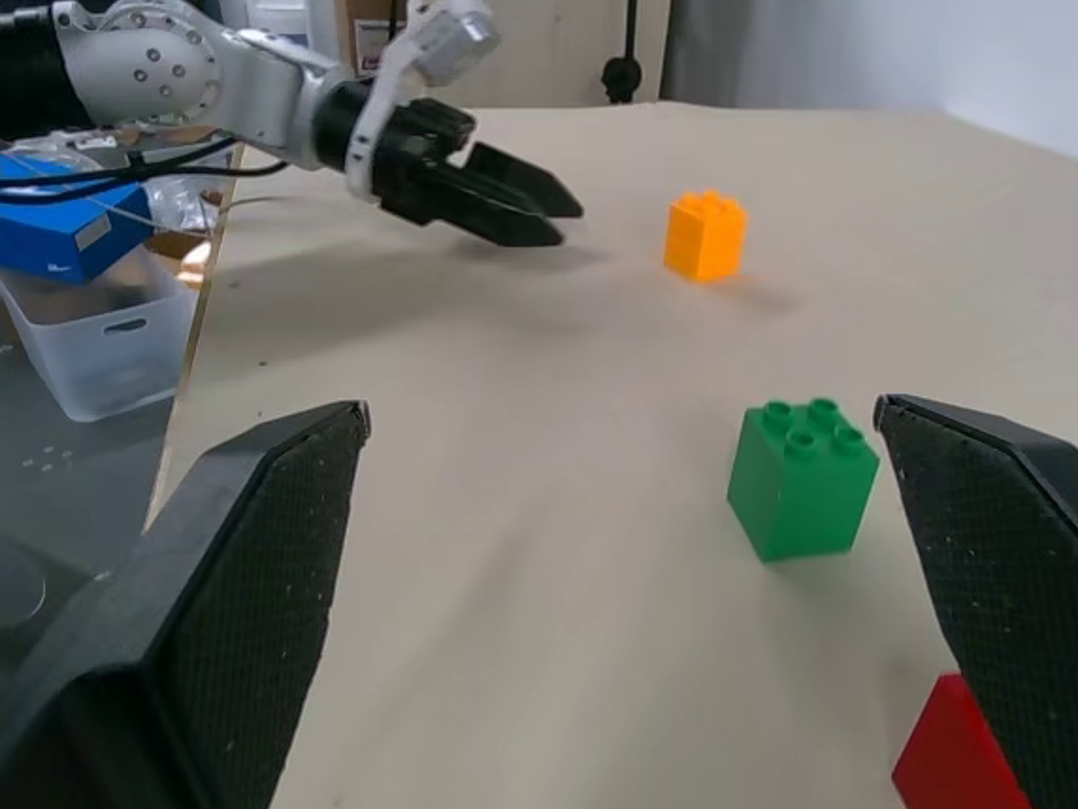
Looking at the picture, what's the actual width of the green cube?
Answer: approximately 0.047 m
